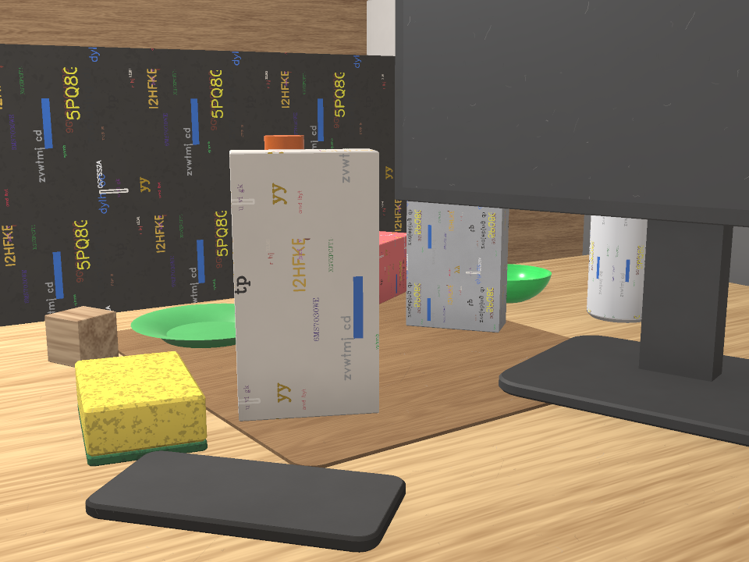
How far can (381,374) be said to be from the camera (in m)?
0.699

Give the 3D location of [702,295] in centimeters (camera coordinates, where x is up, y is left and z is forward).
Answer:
(-1.0, -23.9, 64.0)

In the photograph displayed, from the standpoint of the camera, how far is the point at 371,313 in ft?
1.953

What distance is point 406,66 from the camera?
0.750m

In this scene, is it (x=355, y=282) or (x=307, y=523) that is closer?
(x=307, y=523)

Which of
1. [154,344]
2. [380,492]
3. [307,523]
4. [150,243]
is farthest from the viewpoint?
[150,243]

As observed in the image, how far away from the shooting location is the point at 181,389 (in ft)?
1.822

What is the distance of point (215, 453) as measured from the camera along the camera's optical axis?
1.793 ft

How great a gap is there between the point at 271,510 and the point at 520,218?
12.543 ft

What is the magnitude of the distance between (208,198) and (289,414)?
70.1cm

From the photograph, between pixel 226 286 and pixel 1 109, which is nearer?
pixel 1 109

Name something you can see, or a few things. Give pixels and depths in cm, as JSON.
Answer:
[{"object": "cube", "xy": [81, 335], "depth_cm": 71.9}]

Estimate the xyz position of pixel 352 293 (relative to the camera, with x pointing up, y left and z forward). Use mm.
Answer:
(-9, 15, 590)

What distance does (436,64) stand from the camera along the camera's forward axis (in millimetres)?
732

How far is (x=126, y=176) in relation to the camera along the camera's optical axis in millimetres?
1179

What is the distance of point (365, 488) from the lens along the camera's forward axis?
478mm

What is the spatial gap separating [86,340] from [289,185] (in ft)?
0.863

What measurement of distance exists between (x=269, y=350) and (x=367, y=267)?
8.6cm
